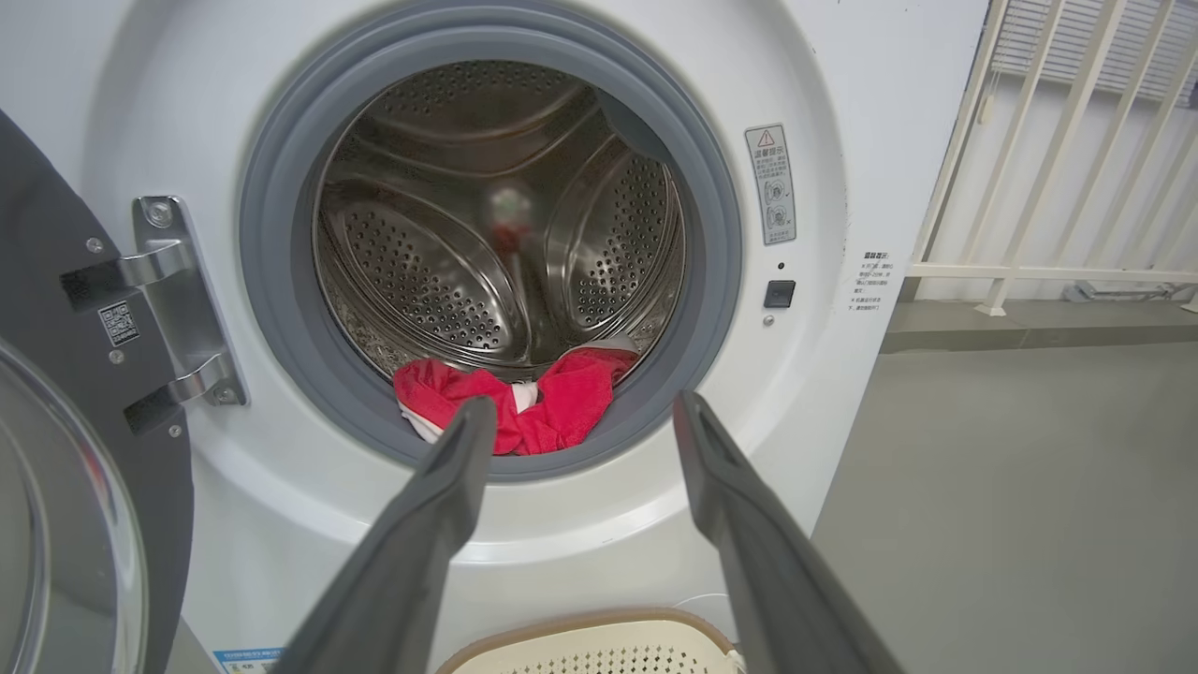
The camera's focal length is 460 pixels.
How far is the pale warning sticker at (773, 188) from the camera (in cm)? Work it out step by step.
Actual size ≈ 7.8 cm
Endpoints: (763, 127), (783, 241)
Size in pixels = sqrt((783 - 763)^2 + (241 - 127)^2) = 116 px
Depth = focal length * actual size / size in pixels = 460 * 7.8 / 116 = 30.9 cm
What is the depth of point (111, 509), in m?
0.153
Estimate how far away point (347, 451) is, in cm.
34.2
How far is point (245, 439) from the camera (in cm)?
32.2
